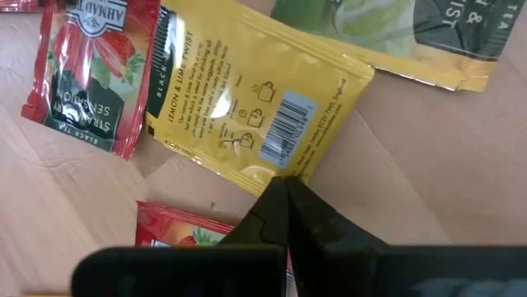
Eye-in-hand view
**Making a two-panel strip of the yellow sachet seen at column 257, row 89 and the red sachet seen at column 86, row 100 arranged as they are in the photo, which panel goes on the left, the red sachet seen at column 86, row 100 or the yellow sachet seen at column 257, row 89?**
The red sachet.

**If this photo were flipped horizontally, would the red sachet seen at column 86, row 100 appear on the left or right side of the gripper?**
Right.

